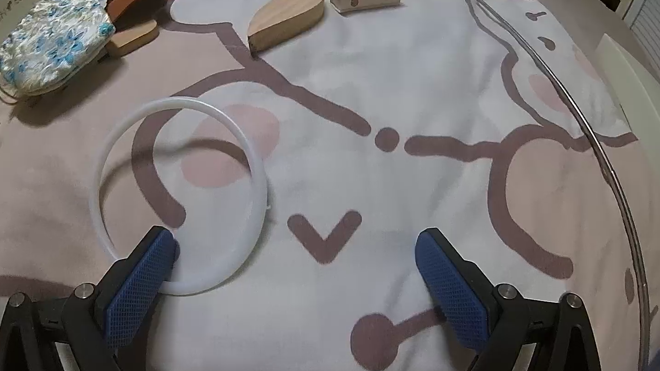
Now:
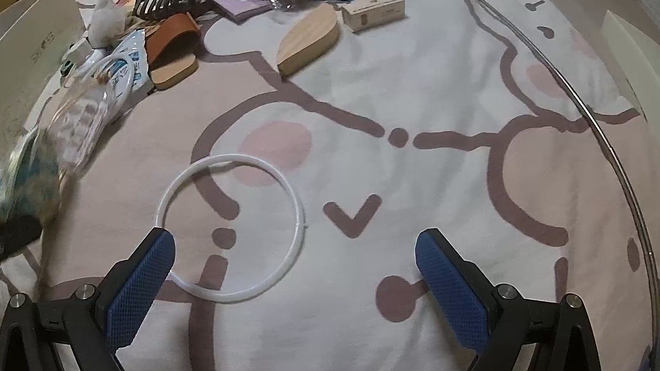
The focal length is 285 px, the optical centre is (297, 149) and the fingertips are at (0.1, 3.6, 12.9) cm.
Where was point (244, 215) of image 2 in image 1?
[190, 220]
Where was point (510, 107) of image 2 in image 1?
[513, 115]
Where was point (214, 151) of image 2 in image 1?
[163, 133]
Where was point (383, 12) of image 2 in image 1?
out of view
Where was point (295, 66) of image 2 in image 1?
[269, 42]
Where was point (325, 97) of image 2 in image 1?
[301, 81]
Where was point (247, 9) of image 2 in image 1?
out of view
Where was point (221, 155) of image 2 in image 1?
[172, 139]
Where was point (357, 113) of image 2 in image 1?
[339, 103]
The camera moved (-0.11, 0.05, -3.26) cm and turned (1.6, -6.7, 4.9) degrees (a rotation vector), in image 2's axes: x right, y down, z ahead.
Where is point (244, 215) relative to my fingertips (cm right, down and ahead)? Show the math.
Match in image 1: (190, 220)
Lens distortion: too large to triangulate
Depth ≈ 14.3 cm
Right of the camera = (x − centre x) × depth / focal length = (244 − 297) × 14.3 / 285 = -2.7 cm
Down from the camera = (y − centre y) × depth / focal length = (215 − 149) × 14.3 / 285 = 3.3 cm
From the fingertips = (right, down, depth) − fingertips = (-2.7, 3.3, 14.3) − (0.1, 3.6, 12.9) = (-2.8, -0.3, 1.4) cm
Is that point where the fingertips would close? maybe
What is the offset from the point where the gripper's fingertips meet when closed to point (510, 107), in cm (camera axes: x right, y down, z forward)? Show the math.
Match in image 1: (513, 115)
Lens distortion: significant, but it mostly cancels in the depth
Corrected for the turn = (513, 115) rotated by (-1.6, 6.7, -4.9) degrees = (566, 98)
Parallax in x = 566 − 510 = 56 px
Pixels from centre = 566 − 297 = 269 px
Depth = (focal length × move right − pixels from centre × move ahead) / parallax = (285 × (-0.11) − 269 × (-3.26)) / 56 = (-31.35 − (-876.94)) / 56 = 845.59 / 56 = 15.1 cm
Right of the camera ≈ 14.4 cm
Down from the camera ≈ -2.8 cm
From the fingertips = (right, down, depth) − fingertips = (14.4, -2.8, 15.1) − (0.1, 3.6, 12.9) = (14.3, -6.4, 2.2) cm
Is that point where the fingertips would close? no
